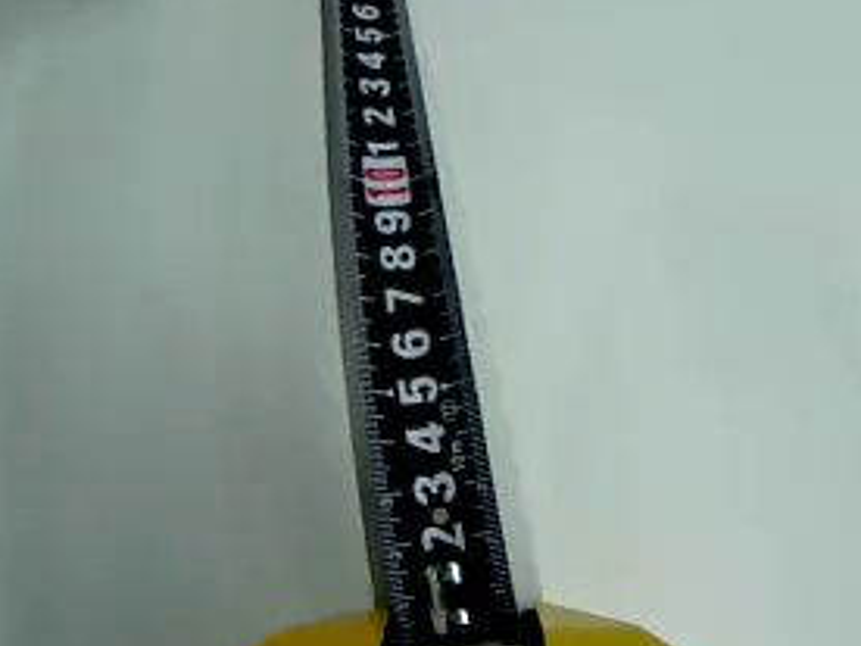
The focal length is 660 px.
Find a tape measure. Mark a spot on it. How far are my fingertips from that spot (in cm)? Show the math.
Where the fingertips would meet: pixel (460, 606), depth ≈ 12.5 cm
Tape measure: pixel (419, 425), depth ≈ 12.6 cm
Ahead = object depth - fingertip depth = 12.6 - 12.5 = 0.1 cm
Right of the fingertips ≈ -0.8 cm
Down from the fingertips ≈ -3.8 cm
Distance = √(ahead² + right² + down²) = √(0.1² + (-0.8)² + (-3.8)²) = 3.9 cm
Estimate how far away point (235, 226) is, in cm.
15.7
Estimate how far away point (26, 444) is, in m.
0.137
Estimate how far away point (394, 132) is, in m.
0.153
